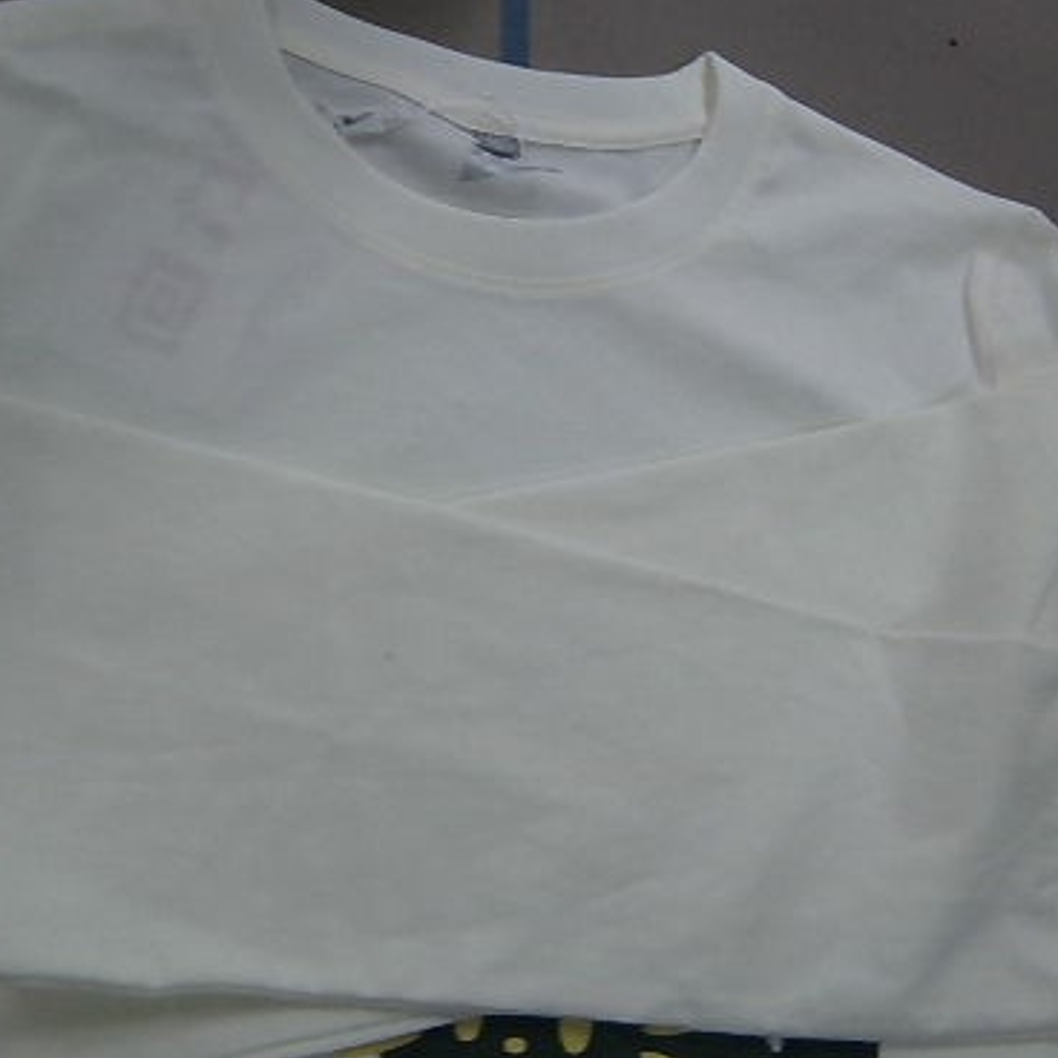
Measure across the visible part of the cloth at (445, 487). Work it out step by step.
Physical size ≈ 29.8 cm
Edge pixels: (445, 53), (445, 1019)
Size in pixels = 1019 - 53 = 966 px
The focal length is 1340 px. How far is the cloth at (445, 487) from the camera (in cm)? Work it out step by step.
Depth = focal length × physical size / size in pixels = 1340 × 29.8 / 966 = 41.3 cm
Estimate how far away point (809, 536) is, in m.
0.437
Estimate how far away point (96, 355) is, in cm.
37.5
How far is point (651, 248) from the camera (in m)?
0.453
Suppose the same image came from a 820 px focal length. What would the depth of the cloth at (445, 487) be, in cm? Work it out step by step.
Depth = focal length × physical size / size in pixels = 820 × 29.8 / 966 = 25.3 cm
